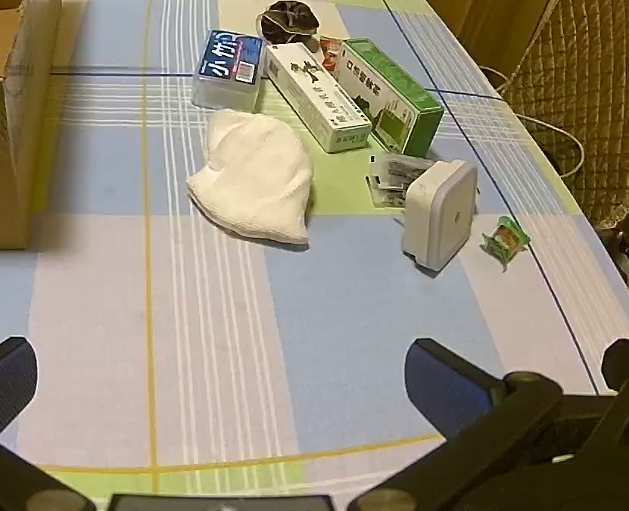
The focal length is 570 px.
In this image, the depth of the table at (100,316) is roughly 12 inches.
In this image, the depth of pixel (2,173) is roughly 11 inches.
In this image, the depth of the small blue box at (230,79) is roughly 18 inches.
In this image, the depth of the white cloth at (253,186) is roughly 15 inches.
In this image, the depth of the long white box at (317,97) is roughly 19 inches.
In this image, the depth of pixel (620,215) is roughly 35 inches.
